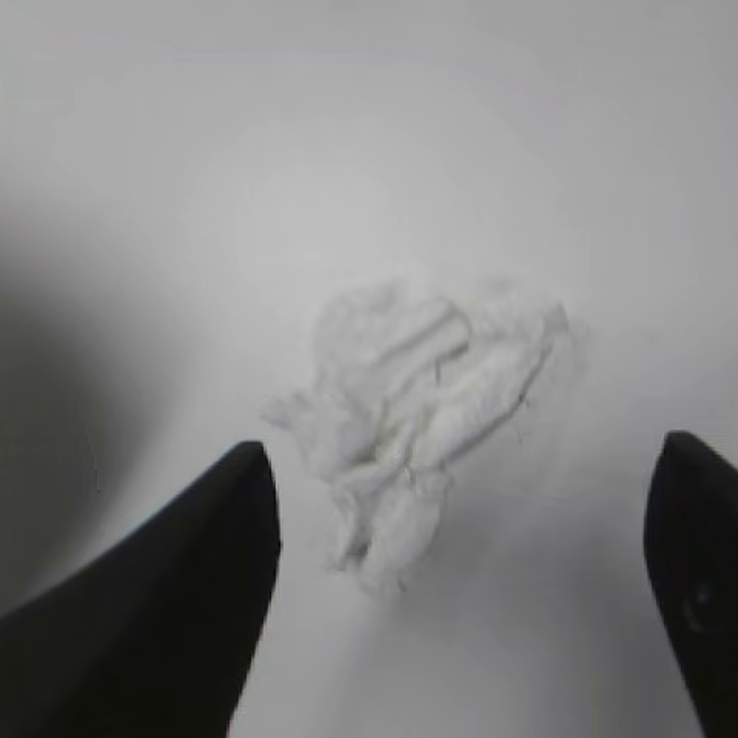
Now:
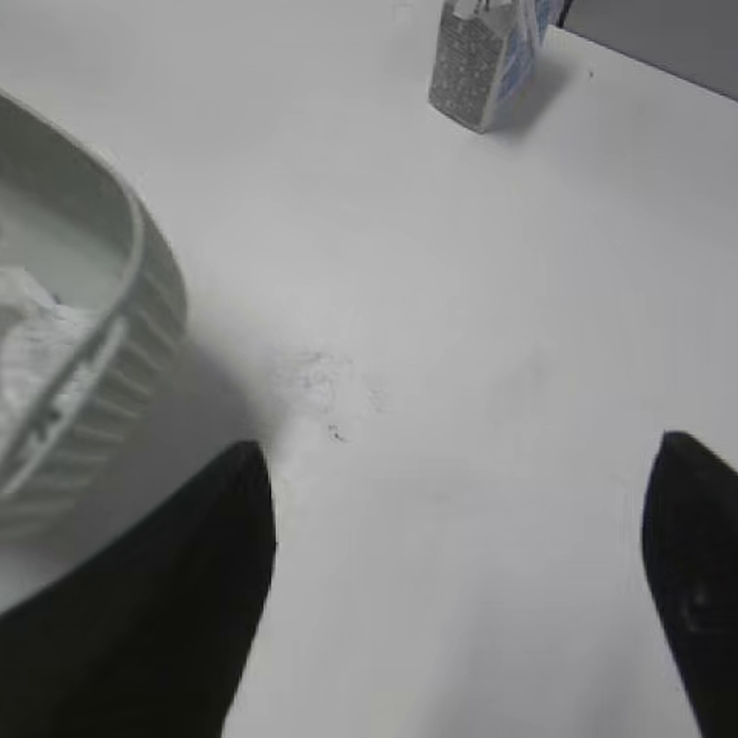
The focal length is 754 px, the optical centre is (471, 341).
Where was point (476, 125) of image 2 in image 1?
out of view
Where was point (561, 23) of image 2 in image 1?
out of view
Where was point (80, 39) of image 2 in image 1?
out of view
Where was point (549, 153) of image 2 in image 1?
out of view
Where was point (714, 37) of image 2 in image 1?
out of view
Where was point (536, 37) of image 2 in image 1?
out of view
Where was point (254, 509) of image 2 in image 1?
on the gripper
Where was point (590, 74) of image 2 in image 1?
out of view
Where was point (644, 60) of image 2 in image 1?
out of view
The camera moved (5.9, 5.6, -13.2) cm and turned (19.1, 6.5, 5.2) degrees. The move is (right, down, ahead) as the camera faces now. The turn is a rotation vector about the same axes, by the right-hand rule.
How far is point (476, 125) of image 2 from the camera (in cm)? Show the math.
In image 1: out of view, so can't triangulate
Depth by eye ≈ 43.6 cm
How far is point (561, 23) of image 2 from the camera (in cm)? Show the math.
In image 1: out of view, so can't triangulate
Depth by eye ≈ 48.2 cm
